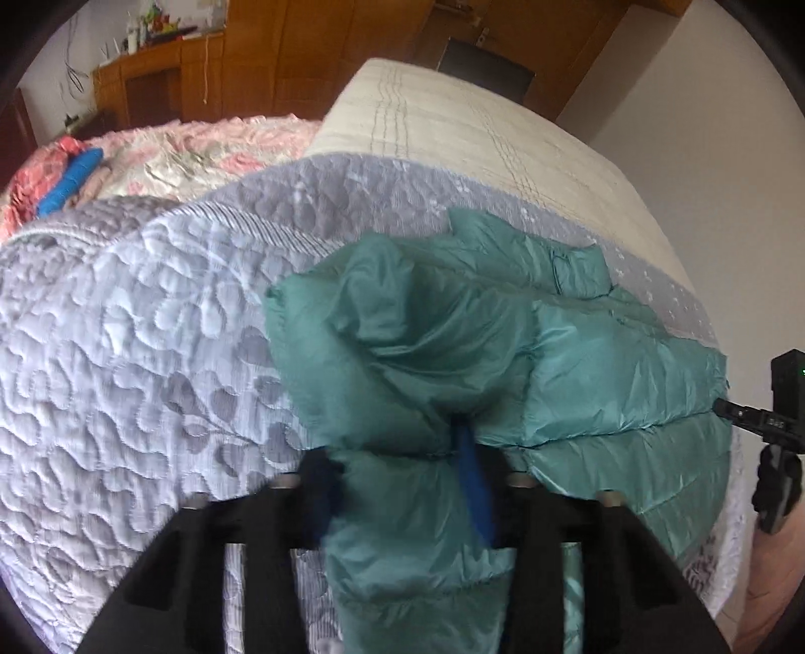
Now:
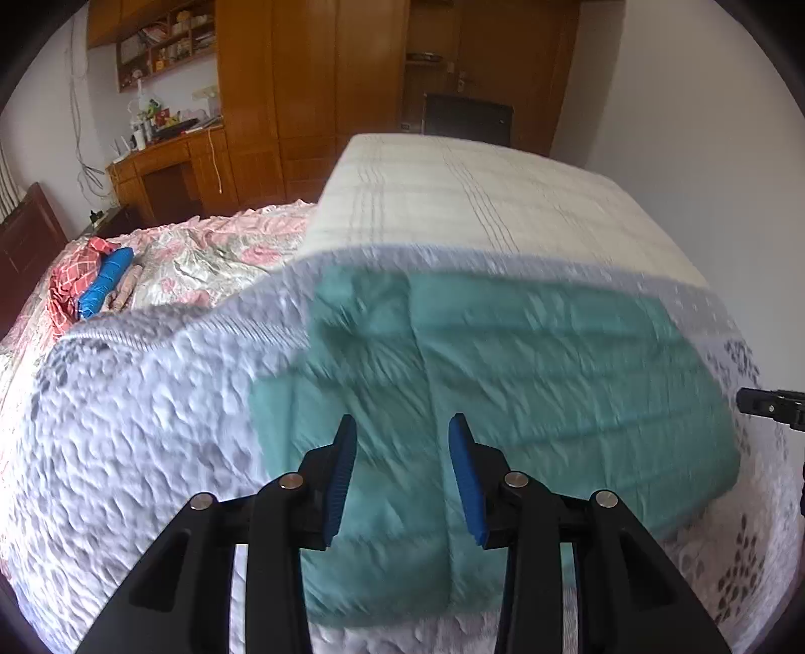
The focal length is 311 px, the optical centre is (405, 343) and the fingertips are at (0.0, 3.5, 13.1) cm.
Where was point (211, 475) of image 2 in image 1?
[179, 425]
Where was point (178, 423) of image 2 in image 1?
[137, 347]
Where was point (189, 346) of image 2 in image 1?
[165, 238]
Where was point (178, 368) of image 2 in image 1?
[145, 266]
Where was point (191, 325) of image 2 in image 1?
[171, 211]
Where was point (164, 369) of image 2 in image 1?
[126, 268]
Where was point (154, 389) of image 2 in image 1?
[108, 296]
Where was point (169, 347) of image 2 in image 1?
[137, 239]
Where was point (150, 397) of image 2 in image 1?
[101, 308]
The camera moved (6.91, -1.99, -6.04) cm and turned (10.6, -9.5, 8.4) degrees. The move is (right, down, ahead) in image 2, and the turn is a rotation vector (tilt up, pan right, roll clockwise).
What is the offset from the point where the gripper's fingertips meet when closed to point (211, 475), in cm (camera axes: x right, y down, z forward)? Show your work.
Same point in image 1: (179, 425)
Lens distortion: too large to triangulate
Estimated depth ≈ 22.2 cm
Right of the camera ≈ -17.5 cm
Down from the camera ≈ 12.0 cm
From the fingertips = (right, down, depth) − fingertips = (-17.5, 12.0, 22.2) − (0.0, 3.5, 13.1) = (-17.5, 8.5, 9.1) cm
Between the fingers? no
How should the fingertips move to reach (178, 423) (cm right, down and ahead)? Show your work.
Same point in image 1: (137, 347)
Lens distortion: too large to triangulate
Estimated depth ≈ 22.6 cm
Right of the camera ≈ -21.1 cm
Down from the camera ≈ 7.5 cm
From the fingertips = (right, down, depth) − fingertips = (-21.1, 7.5, 22.6) − (0.0, 3.5, 13.1) = (-21.1, 4.0, 9.5) cm
Between the fingers? no
